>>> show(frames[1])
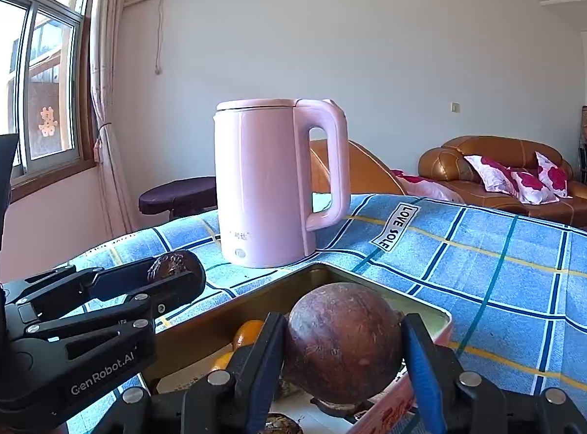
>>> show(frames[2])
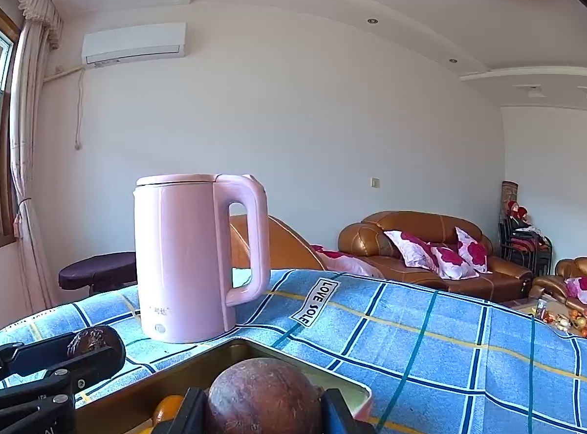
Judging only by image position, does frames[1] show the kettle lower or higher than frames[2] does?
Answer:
higher
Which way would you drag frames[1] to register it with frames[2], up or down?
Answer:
down
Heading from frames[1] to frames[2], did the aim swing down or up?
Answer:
up
